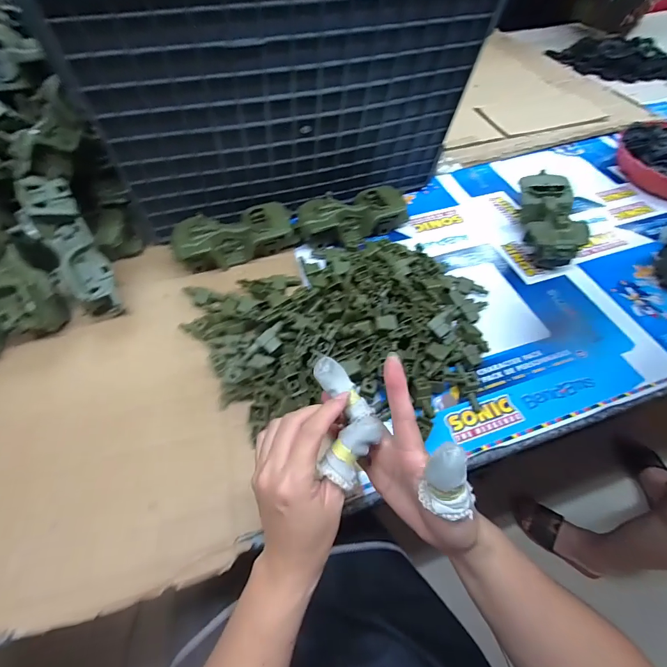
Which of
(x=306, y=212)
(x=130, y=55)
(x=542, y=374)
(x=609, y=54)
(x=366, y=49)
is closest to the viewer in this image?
(x=130, y=55)

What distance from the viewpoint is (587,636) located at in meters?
0.292

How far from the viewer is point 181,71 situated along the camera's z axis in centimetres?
39.4

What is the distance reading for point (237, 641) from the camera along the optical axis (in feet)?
0.832

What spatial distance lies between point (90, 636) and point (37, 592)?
2.979ft

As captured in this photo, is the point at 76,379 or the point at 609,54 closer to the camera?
the point at 76,379

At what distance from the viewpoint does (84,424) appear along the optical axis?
434 millimetres

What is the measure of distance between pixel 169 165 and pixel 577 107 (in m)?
0.900

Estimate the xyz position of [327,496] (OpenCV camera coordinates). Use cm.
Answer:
(-0.4, 11.2, 25.8)

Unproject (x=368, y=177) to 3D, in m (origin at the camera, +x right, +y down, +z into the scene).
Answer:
(0.058, -0.261, 0.625)

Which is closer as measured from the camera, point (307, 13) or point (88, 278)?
point (307, 13)

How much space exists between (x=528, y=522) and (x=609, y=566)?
0.221 meters

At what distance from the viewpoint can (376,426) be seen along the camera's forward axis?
0.269 m

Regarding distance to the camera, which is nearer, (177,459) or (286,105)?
(177,459)

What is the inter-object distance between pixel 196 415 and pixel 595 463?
3.729ft

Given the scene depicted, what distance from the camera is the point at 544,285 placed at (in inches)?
22.29

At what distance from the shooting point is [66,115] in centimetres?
50.5

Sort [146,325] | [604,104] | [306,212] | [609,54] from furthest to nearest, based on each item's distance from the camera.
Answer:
[609,54], [604,104], [306,212], [146,325]

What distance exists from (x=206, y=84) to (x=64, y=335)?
0.367m

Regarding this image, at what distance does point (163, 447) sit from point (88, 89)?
382mm

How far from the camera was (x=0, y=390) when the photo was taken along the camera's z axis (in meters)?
0.451

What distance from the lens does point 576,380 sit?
0.470 m

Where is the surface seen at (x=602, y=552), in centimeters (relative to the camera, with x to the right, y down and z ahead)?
(68.9, 56.0, 95.7)
